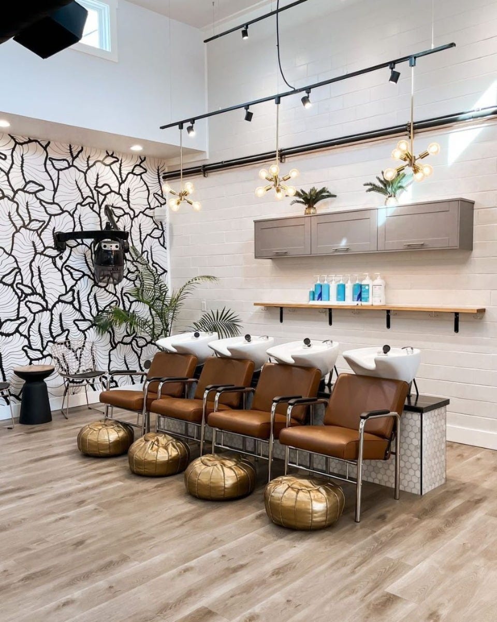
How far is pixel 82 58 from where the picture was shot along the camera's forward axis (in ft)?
20.2

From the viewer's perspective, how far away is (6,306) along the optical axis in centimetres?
639

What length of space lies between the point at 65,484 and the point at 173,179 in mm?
4614

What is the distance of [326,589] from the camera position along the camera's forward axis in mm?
2848

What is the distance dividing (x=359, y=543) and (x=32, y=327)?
15.0ft

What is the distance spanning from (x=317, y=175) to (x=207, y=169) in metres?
1.69

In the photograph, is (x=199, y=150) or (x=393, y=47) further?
(x=199, y=150)

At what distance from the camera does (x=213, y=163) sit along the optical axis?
741 cm

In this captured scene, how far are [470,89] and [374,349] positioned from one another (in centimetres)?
252

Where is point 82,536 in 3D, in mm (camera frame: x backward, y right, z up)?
(-3479, -969, -1312)

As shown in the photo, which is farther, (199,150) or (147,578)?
(199,150)

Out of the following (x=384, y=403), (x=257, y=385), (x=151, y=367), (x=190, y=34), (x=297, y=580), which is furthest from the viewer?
(x=190, y=34)

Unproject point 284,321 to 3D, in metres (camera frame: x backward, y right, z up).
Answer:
(-6.72, 0.40, -0.11)

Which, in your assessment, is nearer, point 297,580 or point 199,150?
point 297,580

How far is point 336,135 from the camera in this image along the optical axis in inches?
243

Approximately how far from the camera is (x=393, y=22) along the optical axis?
5660 millimetres

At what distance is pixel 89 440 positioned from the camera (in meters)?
4.91

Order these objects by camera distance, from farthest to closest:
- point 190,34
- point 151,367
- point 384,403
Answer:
point 190,34, point 151,367, point 384,403

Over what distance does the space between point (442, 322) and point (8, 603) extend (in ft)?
13.5

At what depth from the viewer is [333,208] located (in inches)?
244

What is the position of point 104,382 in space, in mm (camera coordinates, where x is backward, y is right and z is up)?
(-7297, -1760, -875)

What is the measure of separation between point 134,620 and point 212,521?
1105mm

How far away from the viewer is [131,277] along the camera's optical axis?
7.57 metres
